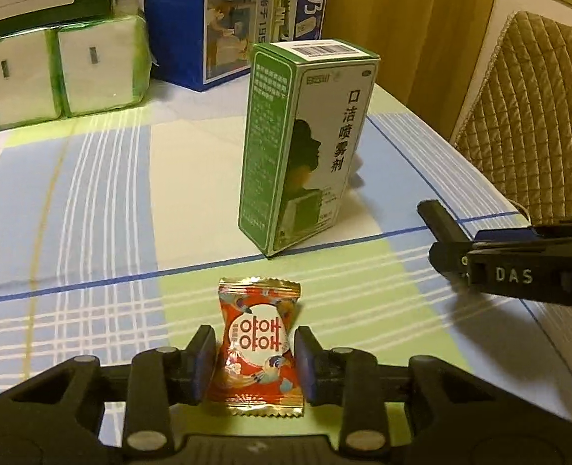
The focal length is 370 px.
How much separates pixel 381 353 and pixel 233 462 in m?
0.141

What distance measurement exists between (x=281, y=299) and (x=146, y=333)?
2.74 inches

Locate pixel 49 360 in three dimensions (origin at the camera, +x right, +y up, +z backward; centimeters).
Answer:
(-11.4, -6.2, -14.8)

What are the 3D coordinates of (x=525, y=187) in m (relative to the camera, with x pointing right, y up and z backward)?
(0.494, 0.094, -0.651)

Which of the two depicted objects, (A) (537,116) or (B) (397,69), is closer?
(A) (537,116)

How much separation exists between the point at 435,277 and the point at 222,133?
21.0 centimetres

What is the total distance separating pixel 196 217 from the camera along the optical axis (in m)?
0.236

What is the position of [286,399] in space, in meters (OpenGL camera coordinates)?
(0.001, -0.068, -0.142)

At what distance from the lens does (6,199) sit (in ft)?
0.727

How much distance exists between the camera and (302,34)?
496 millimetres

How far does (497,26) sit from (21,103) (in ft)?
3.043

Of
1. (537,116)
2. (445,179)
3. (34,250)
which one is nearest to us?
(34,250)

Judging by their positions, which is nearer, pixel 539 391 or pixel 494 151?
pixel 539 391

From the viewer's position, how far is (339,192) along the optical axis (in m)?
0.223

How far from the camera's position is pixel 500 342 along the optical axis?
0.194 meters

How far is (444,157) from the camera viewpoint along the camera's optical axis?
348 mm

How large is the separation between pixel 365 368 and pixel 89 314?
0.482 ft

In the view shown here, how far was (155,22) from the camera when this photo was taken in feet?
1.143

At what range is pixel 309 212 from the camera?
0.214 m

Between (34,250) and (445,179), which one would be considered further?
(445,179)

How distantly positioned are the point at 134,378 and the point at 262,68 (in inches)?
5.28

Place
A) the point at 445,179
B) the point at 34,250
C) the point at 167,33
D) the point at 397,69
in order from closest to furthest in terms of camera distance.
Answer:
the point at 34,250
the point at 445,179
the point at 167,33
the point at 397,69

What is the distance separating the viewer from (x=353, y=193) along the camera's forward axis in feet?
0.908
